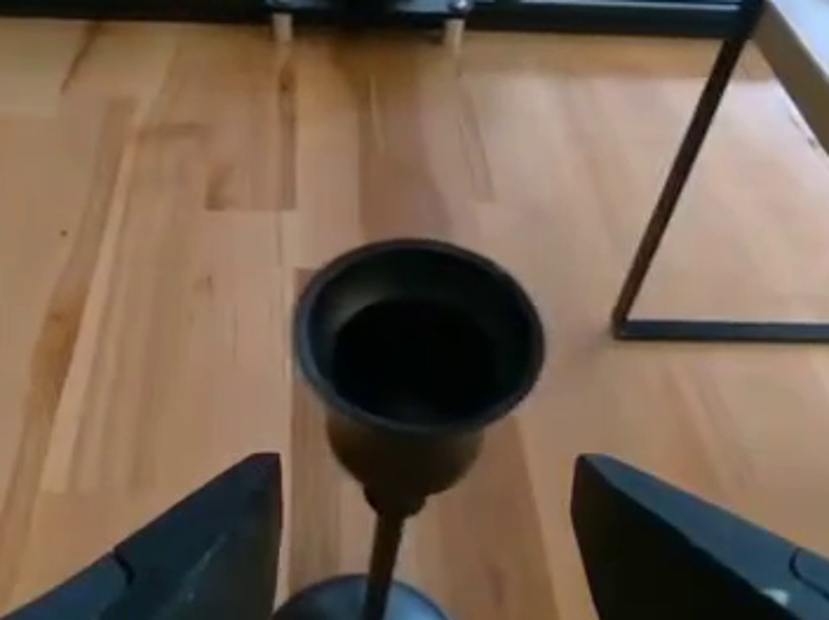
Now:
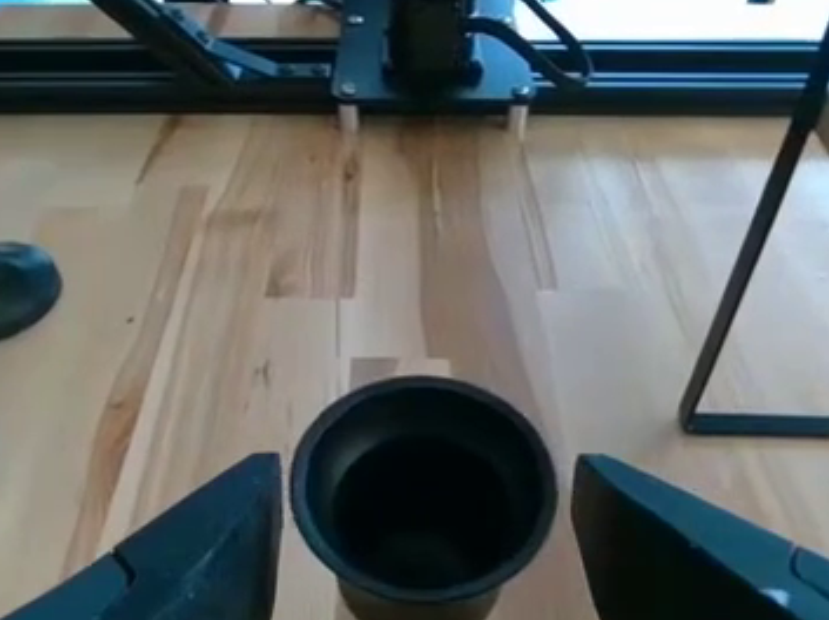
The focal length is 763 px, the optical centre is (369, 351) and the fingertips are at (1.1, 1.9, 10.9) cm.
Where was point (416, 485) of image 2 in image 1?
[399, 351]
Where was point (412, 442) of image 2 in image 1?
[404, 305]
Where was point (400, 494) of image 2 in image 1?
[384, 360]
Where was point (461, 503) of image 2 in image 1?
[443, 367]
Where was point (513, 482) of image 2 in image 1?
[500, 338]
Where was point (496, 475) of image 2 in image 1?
[484, 335]
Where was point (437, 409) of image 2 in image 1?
[430, 273]
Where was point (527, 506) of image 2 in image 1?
[510, 361]
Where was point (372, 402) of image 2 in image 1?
[368, 262]
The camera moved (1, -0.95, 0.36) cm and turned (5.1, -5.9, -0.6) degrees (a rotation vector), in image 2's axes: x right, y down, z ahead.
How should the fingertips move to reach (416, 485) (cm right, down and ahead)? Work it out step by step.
In image 1: (399, 351)
Lens distortion: small
Corrected for the turn = (399, 351) rotated by (-5.1, 5.9, 0.6) degrees = (478, 420)
Disparity in y = 420 - 485 = -65 px
Pixels from centre = 420 - 351 = 69 px
Depth = (focal length * move down - pixels from centre * move ahead) / disparity = (763 * (-0.95) - 69 * 0.36) / (-65) = (-724.85 - 24.84) / (-65) = -749.69 / (-65) = 11.5 cm
Right of the camera = (x - centre x) * depth / focal length = (416 - 369) * 11.5 / 763 = 0.7 cm
Down from the camera = (y - centre y) * depth / focal length = (485 - 351) * 11.5 / 763 = 2.0 cm
Offset = (right, down, depth) - fingertips = (0.7, 2.0, 11.5) - (1.1, 1.9, 10.9) = (-0.4, 0.1, 0.6) cm
If I closed now, would that point be between the fingertips? yes
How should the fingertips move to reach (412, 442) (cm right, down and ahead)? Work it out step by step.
In image 1: (404, 305)
Lens distortion: small
Corrected for the turn = (404, 305) rotated by (-5.1, 5.9, 0.6) degrees = (483, 374)
Disparity in x = 483 - 412 = 71 px
Pixels from centre = 483 - 369 = 114 px
Depth = (focal length * move right - pixels from centre * move ahead) / disparity = (763 * 1 - 114 * 0.36) / 71 = (763 - 41.04) / 71 = 721.96 / 71 = 10.2 cm
Right of the camera = (x - centre x) * depth / focal length = (412 - 369) * 10.2 / 763 = 0.6 cm
Down from the camera = (y - centre y) * depth / focal length = (442 - 351) * 10.2 / 763 = 1.2 cm
Offset = (right, down, depth) - fingertips = (0.6, 1.2, 10.2) - (1.1, 1.9, 10.9) = (-0.5, -0.7, -0.7) cm
If I closed now, would that point be between the fingertips? yes
